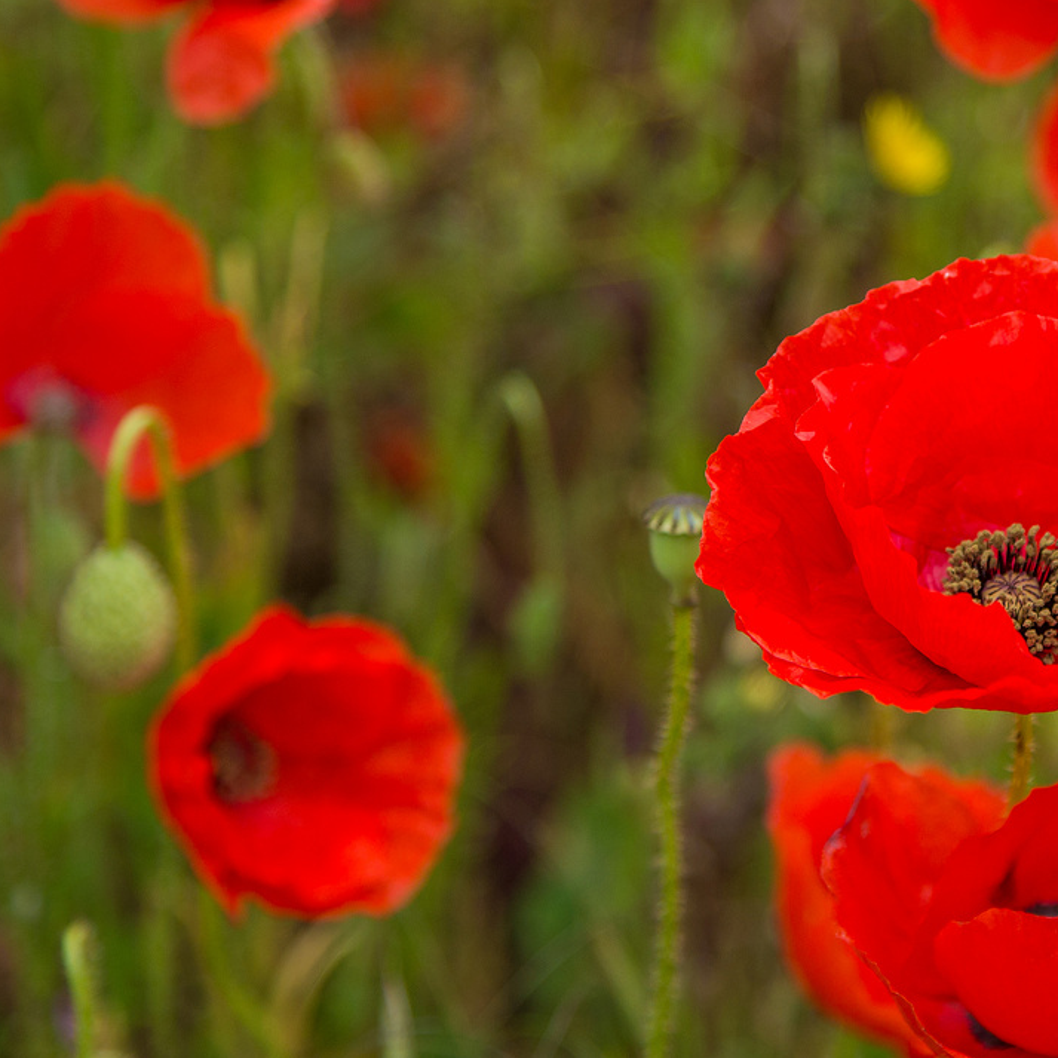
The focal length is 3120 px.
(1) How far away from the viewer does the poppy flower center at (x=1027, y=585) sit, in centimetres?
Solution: Approx. 35.0 centimetres
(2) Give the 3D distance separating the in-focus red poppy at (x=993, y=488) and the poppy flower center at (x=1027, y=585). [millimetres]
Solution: Approx. 12 millimetres
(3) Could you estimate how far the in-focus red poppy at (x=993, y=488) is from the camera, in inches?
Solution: Approx. 13.7 inches
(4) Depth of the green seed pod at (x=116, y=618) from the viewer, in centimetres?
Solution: Approx. 39.6 centimetres
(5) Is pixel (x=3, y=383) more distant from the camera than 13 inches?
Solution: Yes
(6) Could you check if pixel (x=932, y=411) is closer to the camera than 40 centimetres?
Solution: Yes
